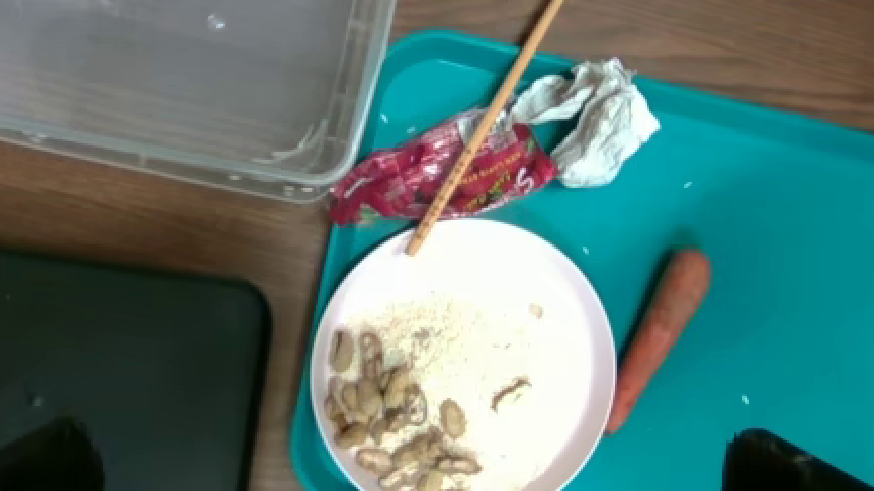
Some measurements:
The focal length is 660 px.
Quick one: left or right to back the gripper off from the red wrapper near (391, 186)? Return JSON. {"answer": "right"}
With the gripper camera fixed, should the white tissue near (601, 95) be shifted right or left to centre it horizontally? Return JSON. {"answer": "left"}
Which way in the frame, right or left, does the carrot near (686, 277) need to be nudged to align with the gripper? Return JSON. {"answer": "left"}
